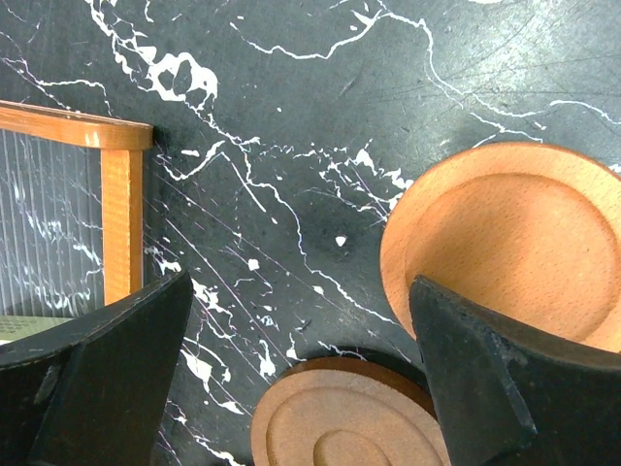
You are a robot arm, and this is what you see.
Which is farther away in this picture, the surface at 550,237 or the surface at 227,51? The surface at 227,51
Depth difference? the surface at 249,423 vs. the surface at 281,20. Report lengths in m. Roughly 0.058 metres
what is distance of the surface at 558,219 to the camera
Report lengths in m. Roughly 0.127 metres
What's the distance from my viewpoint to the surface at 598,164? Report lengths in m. Roughly 0.118 metres
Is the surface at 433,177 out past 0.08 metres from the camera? Yes
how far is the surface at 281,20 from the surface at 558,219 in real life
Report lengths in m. Roughly 0.130 metres
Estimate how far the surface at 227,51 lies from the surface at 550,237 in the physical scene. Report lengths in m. Roughly 0.151 metres
